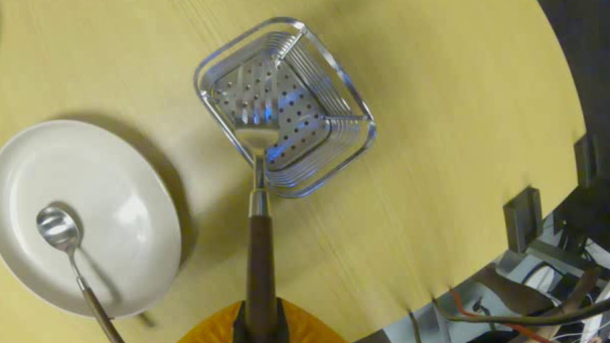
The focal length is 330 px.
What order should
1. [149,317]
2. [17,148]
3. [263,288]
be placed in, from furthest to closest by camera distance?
[149,317], [17,148], [263,288]

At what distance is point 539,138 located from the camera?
0.35 metres

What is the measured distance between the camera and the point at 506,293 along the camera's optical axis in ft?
3.50

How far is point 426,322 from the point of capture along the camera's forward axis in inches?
49.95

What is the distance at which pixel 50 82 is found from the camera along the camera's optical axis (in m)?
0.23

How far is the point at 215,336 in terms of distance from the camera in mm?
103

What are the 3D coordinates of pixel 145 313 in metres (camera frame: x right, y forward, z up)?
(-0.162, 0.283, -0.169)

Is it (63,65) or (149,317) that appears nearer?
(63,65)

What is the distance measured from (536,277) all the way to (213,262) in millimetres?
1727

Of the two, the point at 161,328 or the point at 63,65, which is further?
the point at 161,328

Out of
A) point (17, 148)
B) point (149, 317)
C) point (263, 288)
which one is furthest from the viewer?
point (149, 317)

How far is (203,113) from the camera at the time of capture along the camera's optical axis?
268 millimetres

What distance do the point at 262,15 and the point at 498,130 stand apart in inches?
11.26

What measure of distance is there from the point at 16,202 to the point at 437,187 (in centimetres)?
42.5

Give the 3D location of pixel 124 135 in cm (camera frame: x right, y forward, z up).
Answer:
(-15.7, 25.7, 3.8)

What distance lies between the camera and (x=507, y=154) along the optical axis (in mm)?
338

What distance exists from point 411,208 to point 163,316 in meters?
0.28

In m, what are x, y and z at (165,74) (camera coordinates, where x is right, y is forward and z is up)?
(-0.118, 0.257, 0.098)

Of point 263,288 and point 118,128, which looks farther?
point 118,128

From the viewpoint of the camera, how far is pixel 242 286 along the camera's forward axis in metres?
0.29

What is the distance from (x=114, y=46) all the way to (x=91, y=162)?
12.3cm

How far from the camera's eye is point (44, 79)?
0.23m

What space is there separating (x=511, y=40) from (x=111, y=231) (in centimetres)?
50.5
